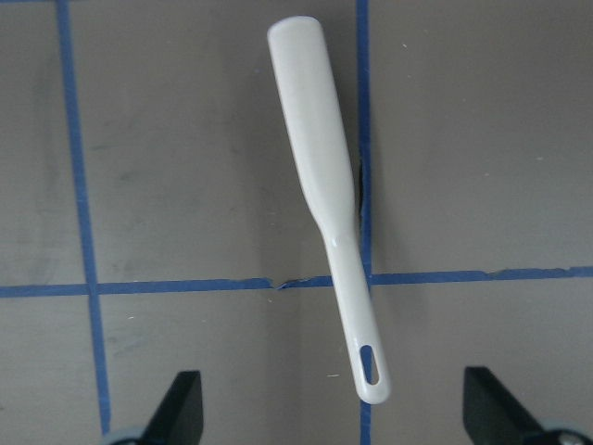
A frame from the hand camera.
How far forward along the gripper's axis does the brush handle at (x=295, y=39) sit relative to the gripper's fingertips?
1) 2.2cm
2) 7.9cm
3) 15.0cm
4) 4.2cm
3
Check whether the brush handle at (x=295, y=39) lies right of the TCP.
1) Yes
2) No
2
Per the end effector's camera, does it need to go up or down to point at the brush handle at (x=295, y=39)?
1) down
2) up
2
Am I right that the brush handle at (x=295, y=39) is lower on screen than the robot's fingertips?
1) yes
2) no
2
